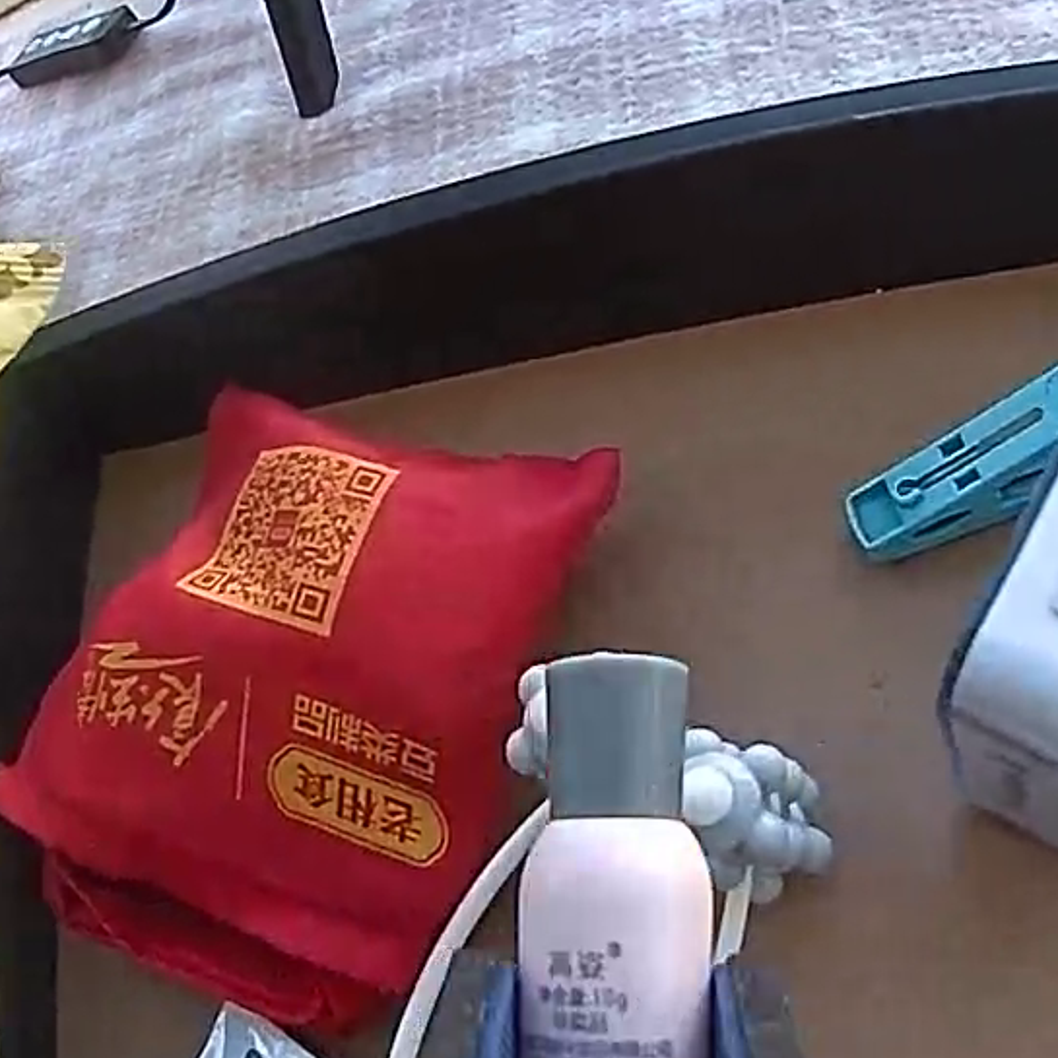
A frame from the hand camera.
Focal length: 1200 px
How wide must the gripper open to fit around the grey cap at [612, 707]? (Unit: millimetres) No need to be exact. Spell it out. Fourteen millimetres.
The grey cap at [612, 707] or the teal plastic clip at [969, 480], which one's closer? The grey cap.
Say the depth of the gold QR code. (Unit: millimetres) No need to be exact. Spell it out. Two hundred nine millimetres.
